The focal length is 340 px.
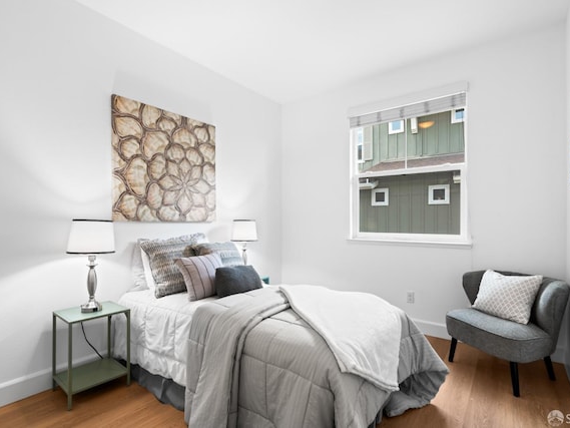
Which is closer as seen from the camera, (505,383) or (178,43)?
(505,383)

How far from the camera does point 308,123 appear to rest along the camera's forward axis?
13.9ft

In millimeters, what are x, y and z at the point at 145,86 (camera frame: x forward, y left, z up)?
(2964, 1213, 1111)

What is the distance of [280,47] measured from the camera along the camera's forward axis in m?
3.10

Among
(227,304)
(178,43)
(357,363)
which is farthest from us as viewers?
(178,43)

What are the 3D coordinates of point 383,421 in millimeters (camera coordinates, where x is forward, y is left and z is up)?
(1926, -570, -1201)

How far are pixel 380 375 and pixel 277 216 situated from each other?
117 inches

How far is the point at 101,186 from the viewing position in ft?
8.71

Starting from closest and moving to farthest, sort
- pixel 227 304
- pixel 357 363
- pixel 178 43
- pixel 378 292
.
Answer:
pixel 357 363
pixel 227 304
pixel 178 43
pixel 378 292

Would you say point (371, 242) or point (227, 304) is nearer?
point (227, 304)

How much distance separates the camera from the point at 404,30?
2796mm

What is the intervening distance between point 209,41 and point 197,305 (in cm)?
228

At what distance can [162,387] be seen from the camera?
223 cm

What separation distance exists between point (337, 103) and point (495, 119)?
170cm

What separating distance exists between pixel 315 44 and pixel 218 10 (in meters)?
0.90

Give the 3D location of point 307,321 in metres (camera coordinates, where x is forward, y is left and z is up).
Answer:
(1.77, -0.12, -0.57)

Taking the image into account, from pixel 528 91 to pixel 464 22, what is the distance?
0.81 metres

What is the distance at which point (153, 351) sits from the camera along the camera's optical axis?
2.31 m

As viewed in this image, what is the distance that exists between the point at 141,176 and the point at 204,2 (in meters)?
1.45

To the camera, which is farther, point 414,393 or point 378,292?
point 378,292

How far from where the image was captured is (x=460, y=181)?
325cm

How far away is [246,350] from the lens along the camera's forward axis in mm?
1718

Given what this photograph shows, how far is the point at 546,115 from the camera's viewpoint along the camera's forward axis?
8.90 feet
